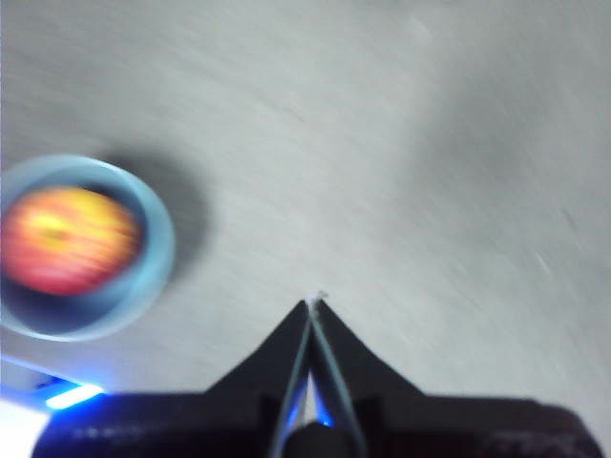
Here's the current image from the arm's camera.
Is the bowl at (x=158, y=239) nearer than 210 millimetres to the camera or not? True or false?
false
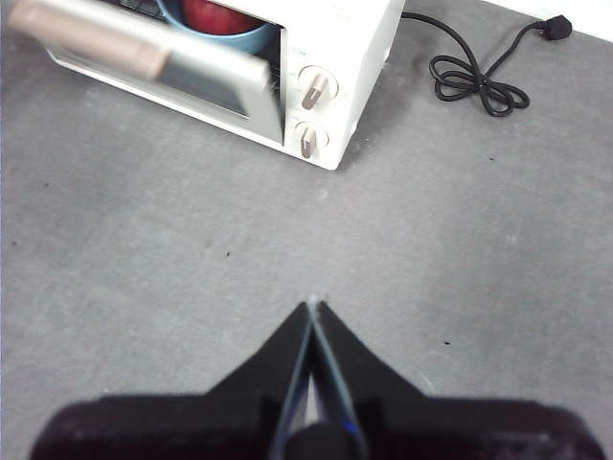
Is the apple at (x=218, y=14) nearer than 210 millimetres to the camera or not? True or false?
false
